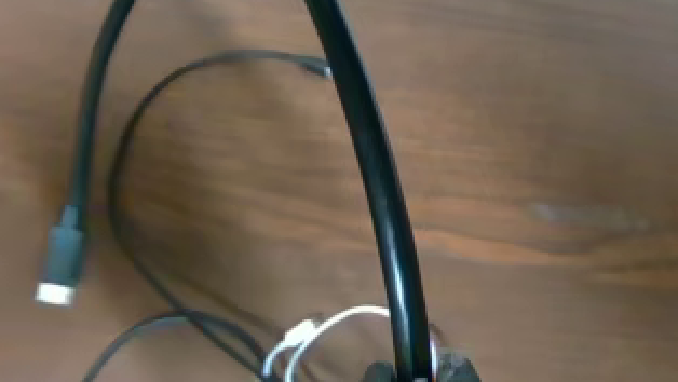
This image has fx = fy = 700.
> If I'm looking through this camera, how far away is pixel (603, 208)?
Approx. 478mm.
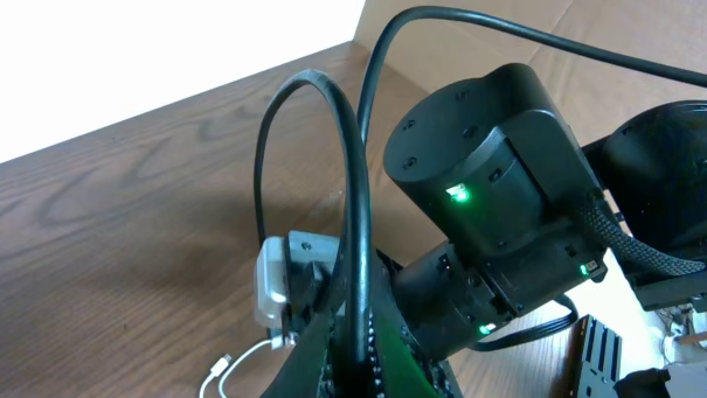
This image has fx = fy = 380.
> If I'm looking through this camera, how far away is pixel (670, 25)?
Approx. 652mm.
